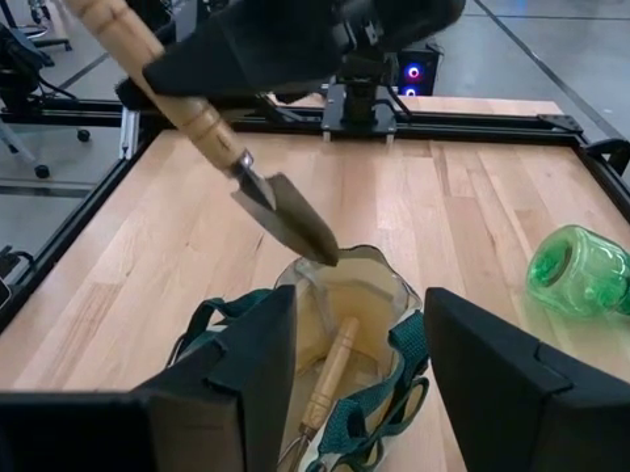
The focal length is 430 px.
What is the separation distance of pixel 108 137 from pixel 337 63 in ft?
8.329

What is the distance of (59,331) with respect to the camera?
0.422 metres

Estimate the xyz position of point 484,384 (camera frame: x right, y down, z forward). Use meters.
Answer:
(0.030, 0.026, 0.073)

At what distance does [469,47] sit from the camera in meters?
3.723

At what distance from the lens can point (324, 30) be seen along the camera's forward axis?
17.9cm

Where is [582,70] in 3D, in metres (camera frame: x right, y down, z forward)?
(2.149, -1.335, 3.332)

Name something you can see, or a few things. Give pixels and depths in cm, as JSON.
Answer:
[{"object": "spray bottle", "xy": [601, 281], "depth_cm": 39.1}, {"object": "trowel", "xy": [230, 144], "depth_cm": 17.3}]

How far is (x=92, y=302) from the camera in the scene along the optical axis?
450 millimetres

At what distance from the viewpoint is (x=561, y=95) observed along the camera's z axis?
9.757ft

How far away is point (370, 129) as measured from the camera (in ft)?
2.294

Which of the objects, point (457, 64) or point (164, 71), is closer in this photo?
point (164, 71)

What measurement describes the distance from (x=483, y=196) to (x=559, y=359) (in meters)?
0.567

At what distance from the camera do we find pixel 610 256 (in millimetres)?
389

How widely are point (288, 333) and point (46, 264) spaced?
0.496 m

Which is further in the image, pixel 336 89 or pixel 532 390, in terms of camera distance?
pixel 336 89

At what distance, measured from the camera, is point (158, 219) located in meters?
0.556

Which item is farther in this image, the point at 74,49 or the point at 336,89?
the point at 74,49

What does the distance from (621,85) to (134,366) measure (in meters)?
3.879
